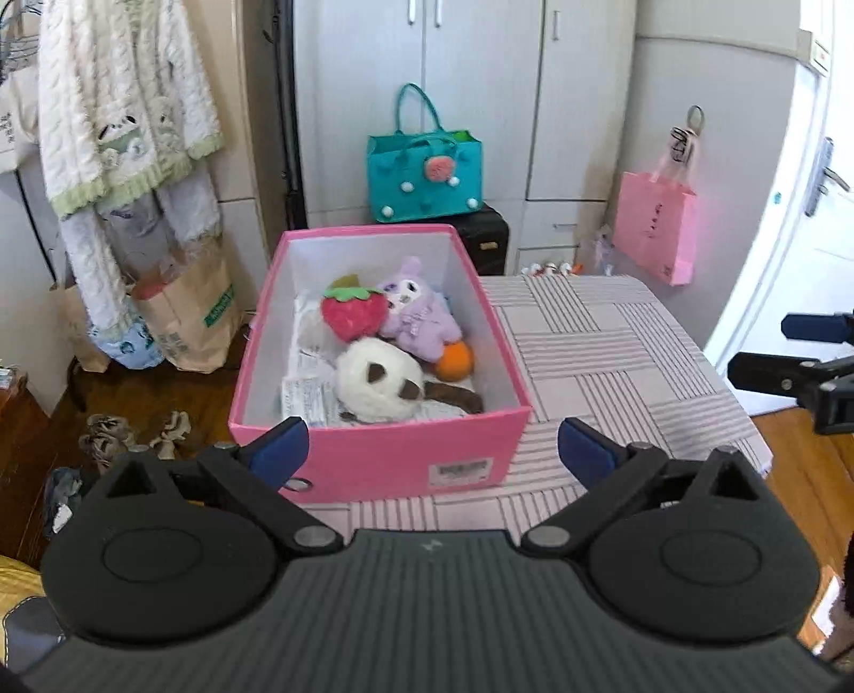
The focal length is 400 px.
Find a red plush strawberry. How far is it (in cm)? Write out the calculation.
Location: (354, 311)
Edge pixels: (322, 314), (386, 314)
Size in pixels = 386 - 322 = 64 px
Physical size ≈ 6.0 cm
Distance = focal length · physical size / size in pixels = 400 · 6.0 / 64 = 37.5 cm
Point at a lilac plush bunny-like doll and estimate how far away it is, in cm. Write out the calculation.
Location: (419, 321)
Edge pixels: (389, 279), (437, 360)
Size in pixels = √((437 - 389)² + (360 - 279)²) = 94 px
Physical size ≈ 9.7 cm
Distance = focal length · physical size / size in pixels = 400 · 9.7 / 94 = 41.3 cm
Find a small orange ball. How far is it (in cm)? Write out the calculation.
Location: (455, 367)
Edge pixels: (449, 344), (458, 380)
Size in pixels = √((458 - 449)² + (380 - 344)²) = 37 px
Physical size ≈ 3.9 cm
Distance = focal length · physical size / size in pixels = 400 · 3.9 / 37 = 42.2 cm
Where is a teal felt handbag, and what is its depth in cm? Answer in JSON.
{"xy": [425, 174], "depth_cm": 92.3}
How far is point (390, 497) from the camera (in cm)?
30.3
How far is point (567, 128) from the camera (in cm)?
109.9
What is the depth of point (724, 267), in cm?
80.0
